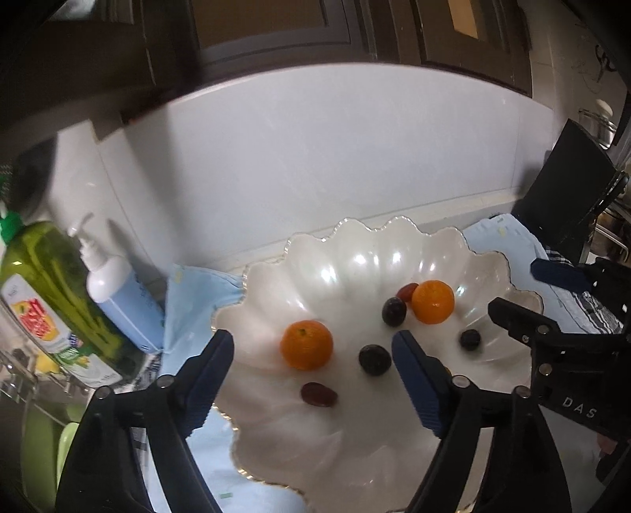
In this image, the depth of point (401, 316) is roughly 22 centimeters.
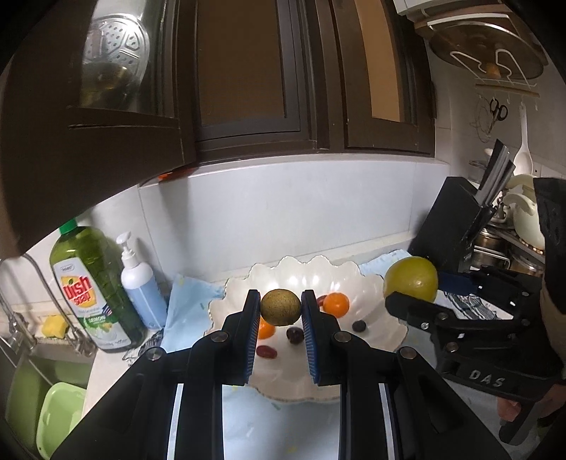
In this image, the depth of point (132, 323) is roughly 29 centimeters.
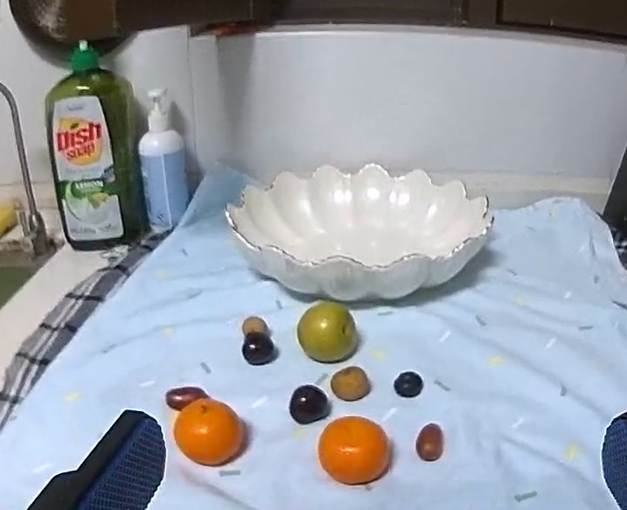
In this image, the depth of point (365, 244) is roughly 63 centimeters.
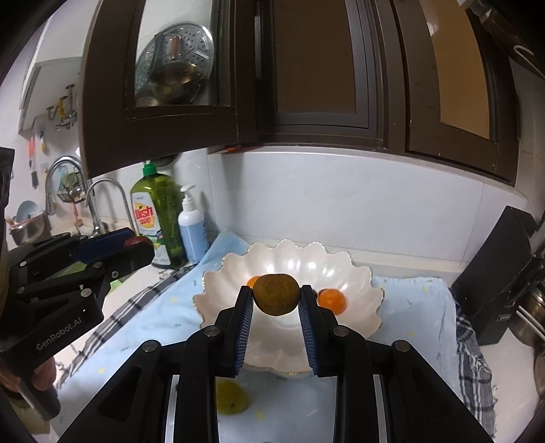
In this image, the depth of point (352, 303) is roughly 32 centimeters.
